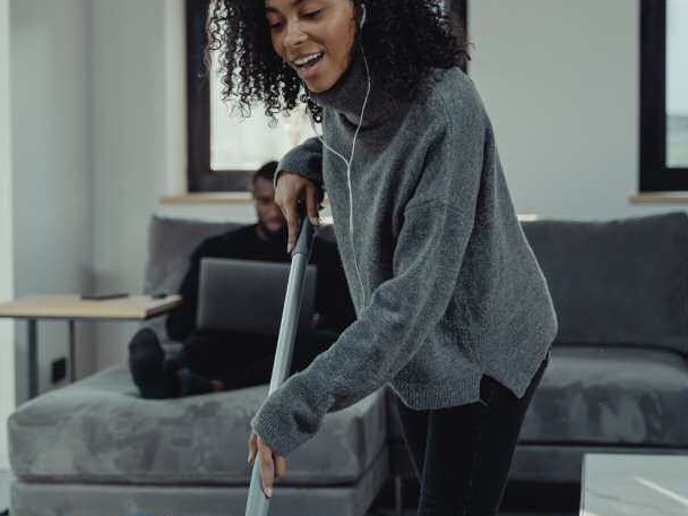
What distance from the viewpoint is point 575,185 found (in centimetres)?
418

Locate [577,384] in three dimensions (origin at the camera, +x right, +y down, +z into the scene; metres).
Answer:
(0.61, 0.33, 3.16)

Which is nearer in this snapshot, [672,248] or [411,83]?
[411,83]

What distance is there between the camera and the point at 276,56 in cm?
156

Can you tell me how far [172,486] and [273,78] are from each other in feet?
5.04

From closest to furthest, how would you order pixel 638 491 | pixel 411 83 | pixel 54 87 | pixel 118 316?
pixel 411 83 < pixel 638 491 < pixel 118 316 < pixel 54 87

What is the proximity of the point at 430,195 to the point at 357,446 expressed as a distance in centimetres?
153

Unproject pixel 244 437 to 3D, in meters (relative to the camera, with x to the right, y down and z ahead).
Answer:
(-0.23, 0.42, 2.82)

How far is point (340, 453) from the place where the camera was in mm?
2797

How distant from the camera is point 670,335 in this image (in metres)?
3.63

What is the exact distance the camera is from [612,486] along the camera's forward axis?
6.86ft

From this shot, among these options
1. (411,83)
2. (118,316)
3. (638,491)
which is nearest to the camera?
(411,83)

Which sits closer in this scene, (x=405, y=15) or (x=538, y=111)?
(x=405, y=15)

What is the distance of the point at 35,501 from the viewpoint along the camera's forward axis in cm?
288

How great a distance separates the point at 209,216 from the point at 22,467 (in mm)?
1650

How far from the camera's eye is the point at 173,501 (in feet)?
9.33

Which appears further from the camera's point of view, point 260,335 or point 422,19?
point 260,335

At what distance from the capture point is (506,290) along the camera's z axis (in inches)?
58.9

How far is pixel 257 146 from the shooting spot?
455cm

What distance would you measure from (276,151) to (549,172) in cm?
104

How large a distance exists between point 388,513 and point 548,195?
1.41m

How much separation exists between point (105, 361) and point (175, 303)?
1076 mm

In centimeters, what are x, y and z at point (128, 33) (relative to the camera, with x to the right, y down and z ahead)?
(-78, -82, 435)
